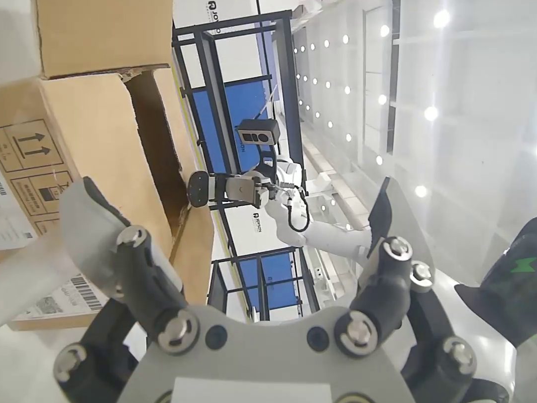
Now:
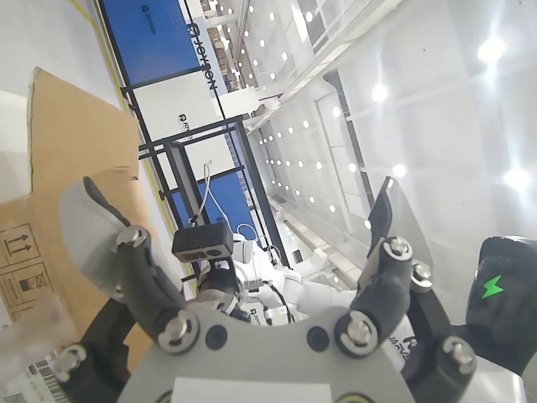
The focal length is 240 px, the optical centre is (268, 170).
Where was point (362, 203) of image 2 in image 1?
[380, 139]
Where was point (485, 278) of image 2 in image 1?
[518, 255]
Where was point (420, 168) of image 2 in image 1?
[452, 116]
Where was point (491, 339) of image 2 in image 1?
[502, 309]
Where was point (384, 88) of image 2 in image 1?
[447, 14]
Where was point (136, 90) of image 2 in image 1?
out of view
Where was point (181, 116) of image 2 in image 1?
[211, 3]
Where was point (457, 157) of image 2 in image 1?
[498, 114]
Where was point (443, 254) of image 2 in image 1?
[442, 204]
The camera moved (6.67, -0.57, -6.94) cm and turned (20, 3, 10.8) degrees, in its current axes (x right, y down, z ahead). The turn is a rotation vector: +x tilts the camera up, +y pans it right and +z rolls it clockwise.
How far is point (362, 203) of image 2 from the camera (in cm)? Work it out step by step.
Match in image 1: (380, 139)
Lens distortion: small
With the camera's turn undone = (380, 139) rotated by (-20, -3, -10.8) degrees = (365, 204)
Parallax in x = 365 - 362 = 3 px, too small to triangulate
Depth by eye ≈ 589.3 cm
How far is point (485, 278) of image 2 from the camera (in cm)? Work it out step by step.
Match in image 1: (518, 255)
Lens distortion: too large to triangulate
Depth by eye ≈ 48.4 cm
